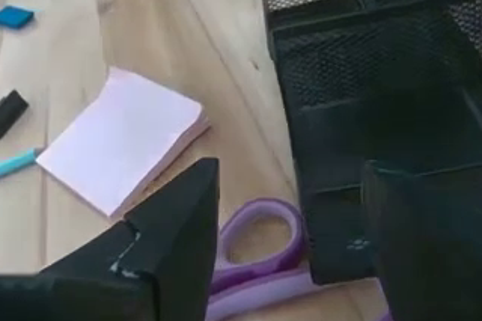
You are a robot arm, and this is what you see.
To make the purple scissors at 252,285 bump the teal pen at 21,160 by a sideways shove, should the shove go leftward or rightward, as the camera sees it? leftward
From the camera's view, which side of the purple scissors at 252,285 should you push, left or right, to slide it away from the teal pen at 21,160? left
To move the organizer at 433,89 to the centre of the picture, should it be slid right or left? left
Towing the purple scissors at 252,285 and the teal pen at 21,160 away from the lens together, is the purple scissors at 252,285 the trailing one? yes
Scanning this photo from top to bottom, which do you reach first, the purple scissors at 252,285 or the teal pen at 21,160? the teal pen
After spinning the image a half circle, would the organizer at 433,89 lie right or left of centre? left
